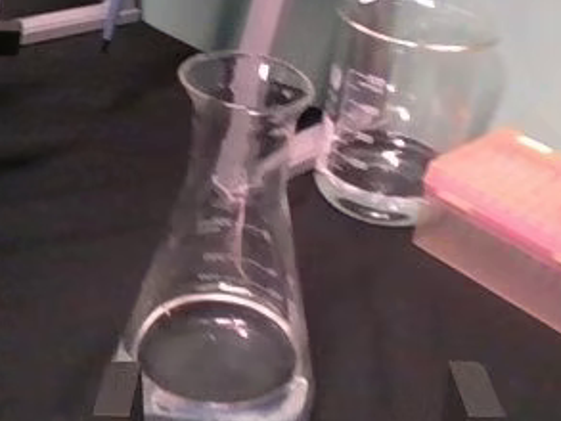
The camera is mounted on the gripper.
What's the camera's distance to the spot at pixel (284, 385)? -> 29.3 centimeters
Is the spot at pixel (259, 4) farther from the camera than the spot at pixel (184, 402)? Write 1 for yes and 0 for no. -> 1
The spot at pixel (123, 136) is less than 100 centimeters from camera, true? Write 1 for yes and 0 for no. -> 1
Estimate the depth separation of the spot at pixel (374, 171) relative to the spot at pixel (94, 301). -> 7.6 centimeters
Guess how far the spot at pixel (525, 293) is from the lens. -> 40.4 centimeters
